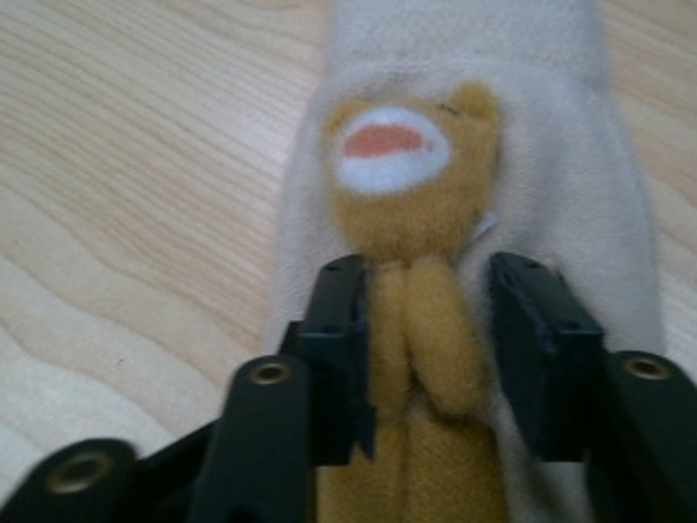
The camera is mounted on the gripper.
What is the true 3D distance from the spot at pixel <382, 500> to the spot at pixel <560, 245>? In millimetres, please. A rough figure will do.
Answer: About 61 mm
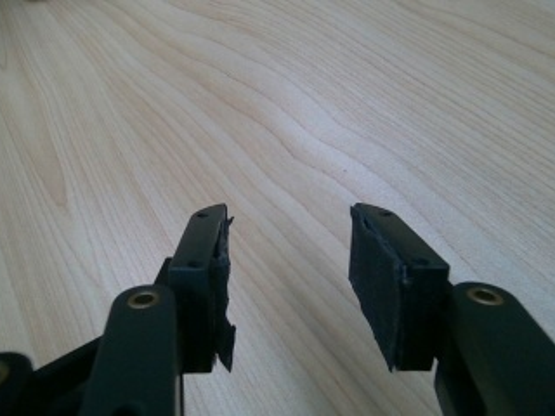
What is the true 3D distance from the spot at pixel <6, 307> to the spot at pixel <39, 91>? In millimetres, please. A rough figure will do.
Answer: About 144 mm
